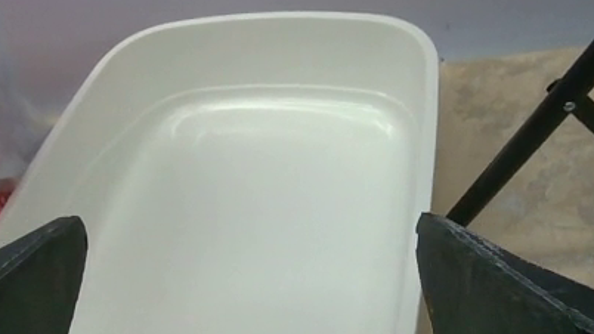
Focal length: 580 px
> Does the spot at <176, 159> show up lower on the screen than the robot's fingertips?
No.
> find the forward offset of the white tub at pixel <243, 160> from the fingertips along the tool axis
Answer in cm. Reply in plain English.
Depth-wise, along the approach, the white tub at pixel <243, 160> lies in front of the fingers by 22.3 centimetres.
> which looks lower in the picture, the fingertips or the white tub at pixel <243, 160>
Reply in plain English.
The fingertips are lower in the picture.
